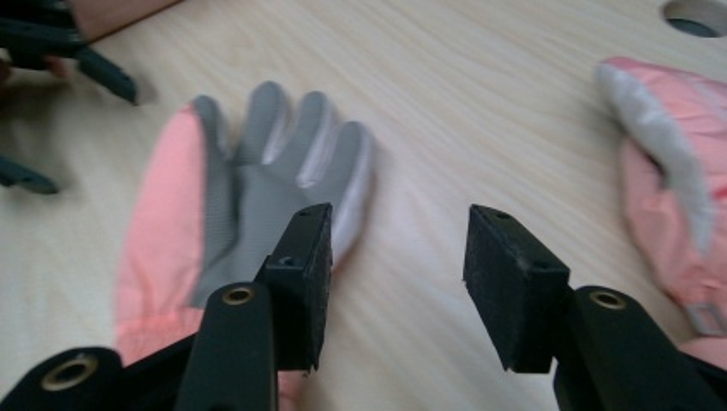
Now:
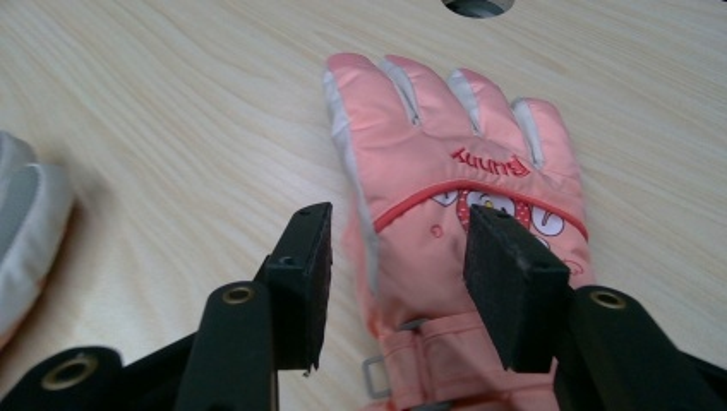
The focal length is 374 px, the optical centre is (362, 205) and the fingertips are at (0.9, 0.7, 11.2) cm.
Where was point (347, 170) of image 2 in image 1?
[672, 149]
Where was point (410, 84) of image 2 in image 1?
[703, 87]
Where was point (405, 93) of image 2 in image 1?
[704, 93]
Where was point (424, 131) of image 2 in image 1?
out of view
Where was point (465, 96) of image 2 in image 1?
out of view
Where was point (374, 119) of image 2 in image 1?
[697, 110]
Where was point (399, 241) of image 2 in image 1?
out of view
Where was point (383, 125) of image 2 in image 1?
[706, 117]
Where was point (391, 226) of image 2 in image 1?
out of view
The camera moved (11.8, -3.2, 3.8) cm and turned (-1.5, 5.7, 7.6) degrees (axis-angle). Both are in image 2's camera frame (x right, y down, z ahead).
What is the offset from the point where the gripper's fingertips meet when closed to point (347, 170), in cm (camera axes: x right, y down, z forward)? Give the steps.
In image 1: (672, 149)
Lens distortion: small
Without the rotation = (672, 149) rotated by (1.5, -5.7, -7.6) degrees = (606, 108)
Disparity in x = 606 − 347 = 259 px
Pixels from centre = 606 − 362 = 244 px
Depth = (focal length × move right − pixels from centre × move ahead) / disparity = (374 × 11.8 − 244 × 3.8) / 259 = (4413.2 − 927.2) / 259 = 3486 / 259 = 13.5 cm
Right of the camera = (x − centre x) × depth / focal length = (347 − 362) × 13.5 / 374 = -0.5 cm
Down from the camera = (y − centre y) × depth / focal length = (170 − 205) × 13.5 / 374 = -1.3 cm
From the fingertips = (right, down, depth) − fingertips = (-0.5, -1.3, 13.5) − (0.9, 0.7, 11.2) = (-1.4, -2.0, 2.3) cm
Between the fingers? no
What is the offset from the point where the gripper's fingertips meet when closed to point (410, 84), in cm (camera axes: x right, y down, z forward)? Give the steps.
In image 1: (703, 87)
Lens distortion: small
Without the rotation = (703, 87) rotated by (1.5, -5.7, -7.6) degrees = (626, 47)
Disparity in x = 626 − 410 = 216 px
Pixels from centre = 626 − 362 = 264 px
Depth = (focal length × move right − pixels from centre × move ahead) / disparity = (374 × 11.8 − 264 × 3.8) / 216 = (4413.2 − 1003.2) / 216 = 3410 / 216 = 15.8 cm
Right of the camera = (x − centre x) × depth / focal length = (410 − 362) × 15.8 / 374 = 2.0 cm
Down from the camera = (y − centre y) × depth / focal length = (84 − 205) × 15.8 / 374 = -5.1 cm
From the fingertips = (right, down, depth) − fingertips = (2.0, -5.1, 15.8) − (0.9, 0.7, 11.2) = (1.1, -5.8, 4.6) cm
Between the fingers? no
